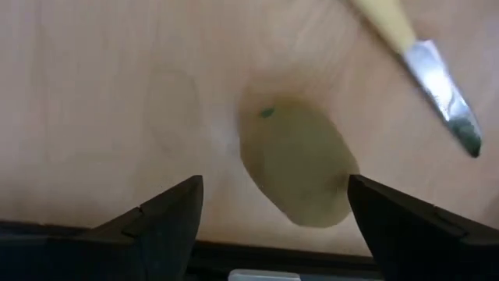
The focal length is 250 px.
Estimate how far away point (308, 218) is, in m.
0.116
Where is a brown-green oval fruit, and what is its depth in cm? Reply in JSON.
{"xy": [300, 159], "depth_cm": 11.3}
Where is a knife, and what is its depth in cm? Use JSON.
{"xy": [425, 58], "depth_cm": 13.5}
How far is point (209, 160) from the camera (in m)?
0.147
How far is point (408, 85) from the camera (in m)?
0.145
